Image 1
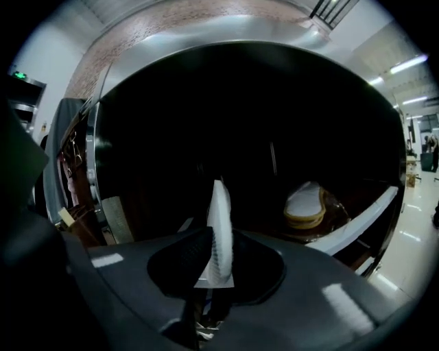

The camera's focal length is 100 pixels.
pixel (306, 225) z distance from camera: 0.135 m
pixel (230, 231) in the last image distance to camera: 0.094 m
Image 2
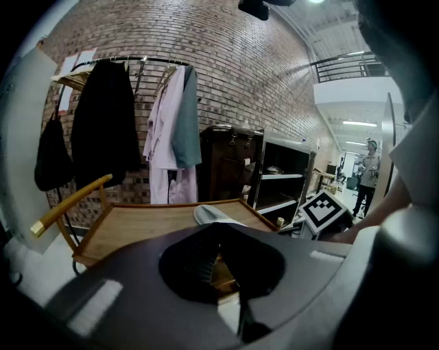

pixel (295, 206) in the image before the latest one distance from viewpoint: 0.176 m
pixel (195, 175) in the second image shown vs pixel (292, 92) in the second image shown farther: Pixel (292, 92) in the second image shown
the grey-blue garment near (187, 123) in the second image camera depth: 0.387 m
